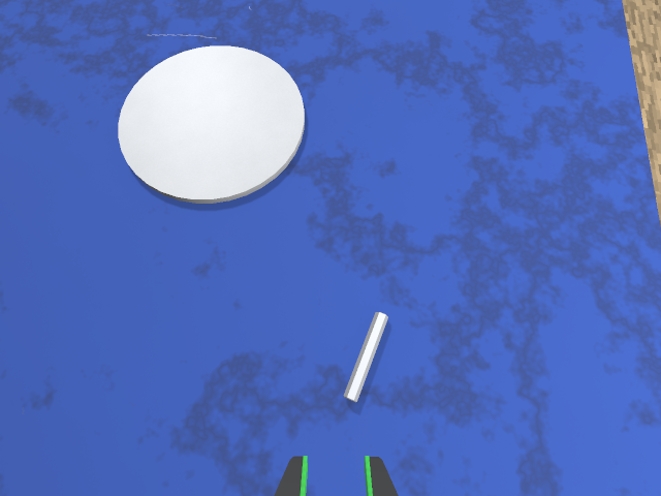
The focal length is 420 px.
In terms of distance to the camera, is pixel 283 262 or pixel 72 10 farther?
pixel 72 10

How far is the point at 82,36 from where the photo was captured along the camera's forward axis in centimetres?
24.4

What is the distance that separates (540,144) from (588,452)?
0.473ft

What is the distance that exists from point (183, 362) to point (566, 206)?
0.193 m

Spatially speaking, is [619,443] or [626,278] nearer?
[619,443]

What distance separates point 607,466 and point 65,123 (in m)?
0.298

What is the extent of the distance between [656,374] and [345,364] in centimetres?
13.1

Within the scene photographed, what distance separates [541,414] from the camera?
6.79 inches

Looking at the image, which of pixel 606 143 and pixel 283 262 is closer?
pixel 283 262

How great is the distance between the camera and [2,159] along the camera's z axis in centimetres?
21.5

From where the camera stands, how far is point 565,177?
21.1 cm

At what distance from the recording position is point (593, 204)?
0.675 feet

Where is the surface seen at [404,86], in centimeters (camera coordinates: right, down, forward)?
(4.1, -8.9, 23.1)

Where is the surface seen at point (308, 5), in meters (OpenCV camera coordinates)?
(-0.013, -0.145, 0.252)

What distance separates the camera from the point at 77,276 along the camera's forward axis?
193 millimetres

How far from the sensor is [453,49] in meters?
0.240

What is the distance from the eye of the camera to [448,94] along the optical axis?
229 mm

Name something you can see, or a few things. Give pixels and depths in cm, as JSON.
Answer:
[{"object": "coaster", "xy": [212, 124], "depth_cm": 21.7}]
